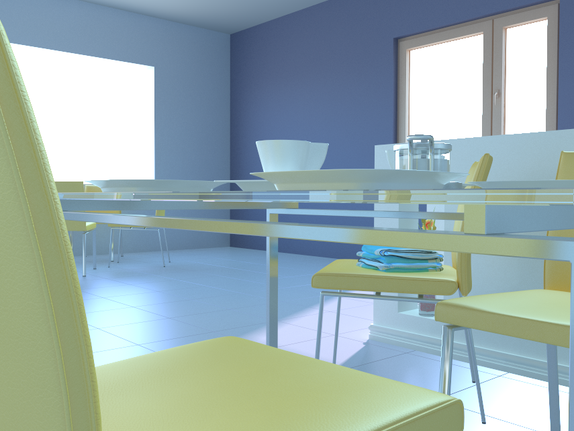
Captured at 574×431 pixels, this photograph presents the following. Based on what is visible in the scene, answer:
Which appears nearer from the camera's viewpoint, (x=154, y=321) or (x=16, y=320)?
(x=16, y=320)

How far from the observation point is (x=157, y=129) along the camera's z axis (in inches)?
254

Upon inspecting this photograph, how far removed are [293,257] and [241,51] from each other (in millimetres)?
2567

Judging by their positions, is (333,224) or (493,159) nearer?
(493,159)

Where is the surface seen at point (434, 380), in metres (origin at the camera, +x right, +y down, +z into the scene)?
(0.47, 0.53, 1.90)

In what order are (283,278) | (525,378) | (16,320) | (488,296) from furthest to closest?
(283,278) > (525,378) > (488,296) > (16,320)

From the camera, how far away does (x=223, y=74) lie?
6985mm

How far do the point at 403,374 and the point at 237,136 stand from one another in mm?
5281

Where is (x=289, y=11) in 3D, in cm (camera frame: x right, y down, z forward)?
(2, -210, 612)

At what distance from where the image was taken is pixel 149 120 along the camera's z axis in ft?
21.4

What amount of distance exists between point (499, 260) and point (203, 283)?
245cm

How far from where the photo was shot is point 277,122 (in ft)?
21.0

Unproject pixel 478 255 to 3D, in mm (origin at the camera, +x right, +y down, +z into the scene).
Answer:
(673, 142, 2073)

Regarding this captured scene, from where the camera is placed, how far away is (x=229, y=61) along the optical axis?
7.04m

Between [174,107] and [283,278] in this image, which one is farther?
[174,107]

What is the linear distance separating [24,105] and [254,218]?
6406mm

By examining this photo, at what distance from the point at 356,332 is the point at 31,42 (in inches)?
180

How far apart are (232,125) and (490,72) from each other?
3.35 metres

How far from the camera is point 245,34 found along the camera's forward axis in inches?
268

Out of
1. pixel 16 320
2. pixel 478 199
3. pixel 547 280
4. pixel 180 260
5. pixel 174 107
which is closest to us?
pixel 16 320

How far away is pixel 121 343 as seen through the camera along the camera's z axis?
240 cm

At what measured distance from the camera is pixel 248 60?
677 centimetres

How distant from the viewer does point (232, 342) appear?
83 cm
